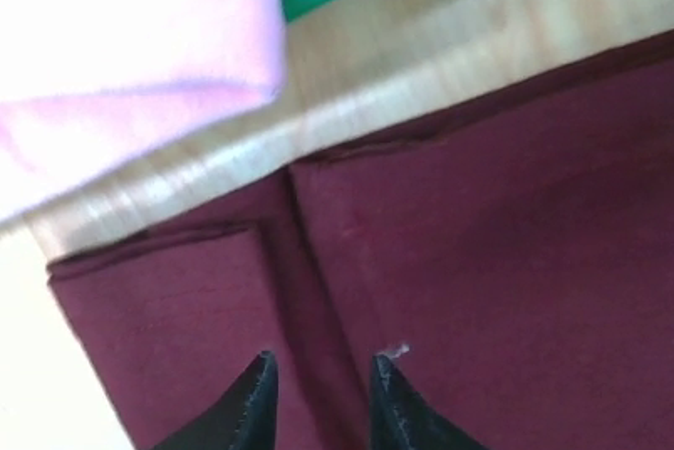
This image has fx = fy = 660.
Is the maroon cloth at pixel [601, 249] left or right of the gripper, and by how much, in centimetres? Round it. Number only. Count left as positive.
Answer: -7
Forward gap along the gripper's axis between gripper tips and the maroon cloth at pixel [601, 249], in centimetres? Round it. Number only.
Answer: 4
